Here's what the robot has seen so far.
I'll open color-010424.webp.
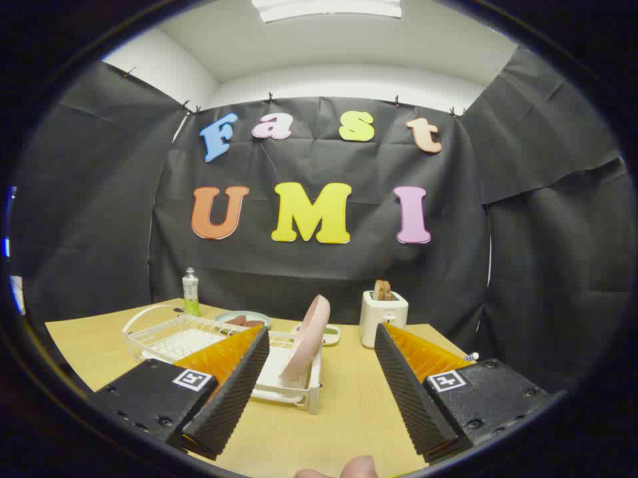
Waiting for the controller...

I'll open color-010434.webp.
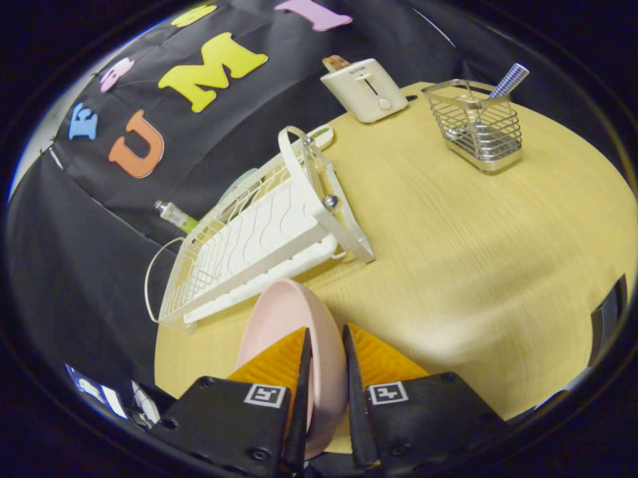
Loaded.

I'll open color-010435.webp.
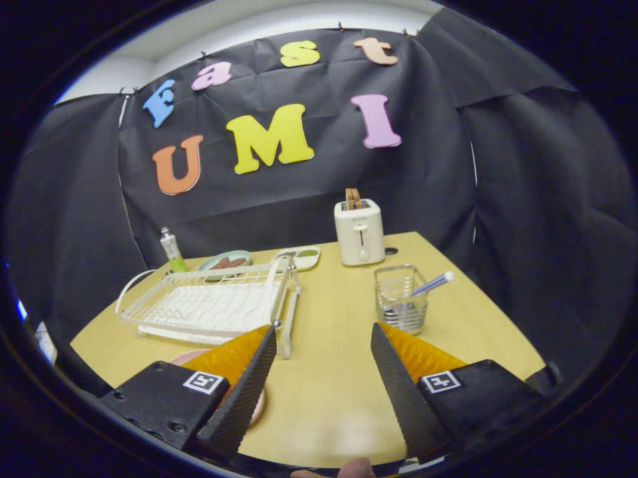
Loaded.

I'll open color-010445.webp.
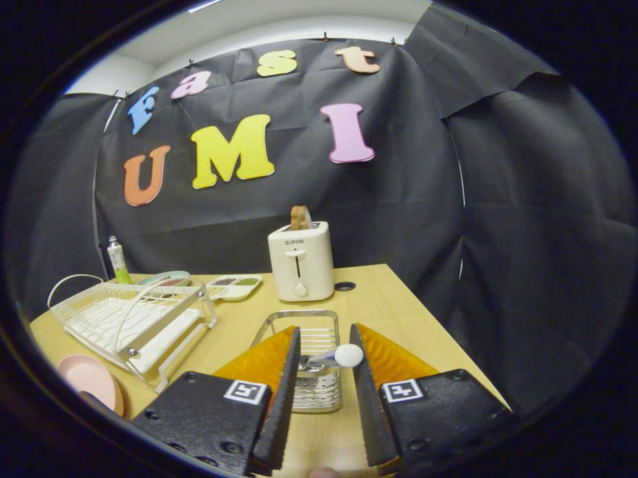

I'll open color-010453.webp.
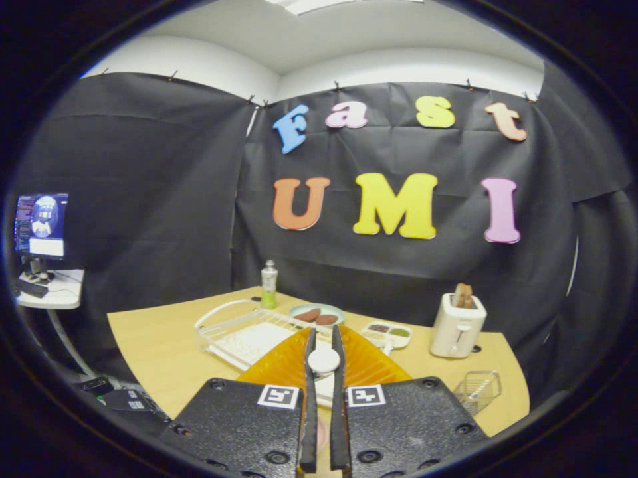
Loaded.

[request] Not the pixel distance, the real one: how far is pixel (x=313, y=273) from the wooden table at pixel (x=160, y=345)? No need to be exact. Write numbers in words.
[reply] Seventy-six centimetres.
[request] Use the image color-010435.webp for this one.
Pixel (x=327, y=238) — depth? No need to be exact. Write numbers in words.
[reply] Ninety-two centimetres.
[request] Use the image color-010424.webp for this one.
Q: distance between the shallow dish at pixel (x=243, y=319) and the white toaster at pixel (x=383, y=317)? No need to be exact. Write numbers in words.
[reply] Forty-nine centimetres.
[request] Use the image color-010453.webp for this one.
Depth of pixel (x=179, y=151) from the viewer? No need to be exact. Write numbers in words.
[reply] Seventy-eight centimetres.
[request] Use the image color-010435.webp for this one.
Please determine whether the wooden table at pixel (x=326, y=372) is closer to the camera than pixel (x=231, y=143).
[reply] Yes.
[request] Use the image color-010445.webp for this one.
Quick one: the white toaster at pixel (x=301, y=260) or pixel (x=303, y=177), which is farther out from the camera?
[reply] Pixel (x=303, y=177).
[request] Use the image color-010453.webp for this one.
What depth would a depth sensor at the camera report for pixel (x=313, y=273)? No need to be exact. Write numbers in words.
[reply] One hundred centimetres.
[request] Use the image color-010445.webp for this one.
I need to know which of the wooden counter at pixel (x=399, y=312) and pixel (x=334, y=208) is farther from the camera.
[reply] Pixel (x=334, y=208).
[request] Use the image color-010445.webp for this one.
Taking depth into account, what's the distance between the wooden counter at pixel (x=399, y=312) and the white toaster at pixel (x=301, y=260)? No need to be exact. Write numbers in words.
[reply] Twenty-one centimetres.
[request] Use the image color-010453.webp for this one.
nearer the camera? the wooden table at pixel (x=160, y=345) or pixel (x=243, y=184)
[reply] The wooden table at pixel (x=160, y=345).
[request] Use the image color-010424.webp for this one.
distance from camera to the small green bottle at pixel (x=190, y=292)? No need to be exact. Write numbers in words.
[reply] Sixty-four centimetres.
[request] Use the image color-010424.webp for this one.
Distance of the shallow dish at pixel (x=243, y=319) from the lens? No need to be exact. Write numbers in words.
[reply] Sixty-nine centimetres.
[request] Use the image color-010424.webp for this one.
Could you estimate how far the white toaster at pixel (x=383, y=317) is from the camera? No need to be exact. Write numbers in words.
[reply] Fifty-four centimetres.
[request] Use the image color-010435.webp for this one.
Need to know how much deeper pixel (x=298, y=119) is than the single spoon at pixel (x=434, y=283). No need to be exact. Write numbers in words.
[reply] Fifty-two centimetres.
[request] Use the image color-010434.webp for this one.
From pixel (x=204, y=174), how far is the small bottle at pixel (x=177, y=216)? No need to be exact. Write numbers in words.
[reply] Twenty-nine centimetres.
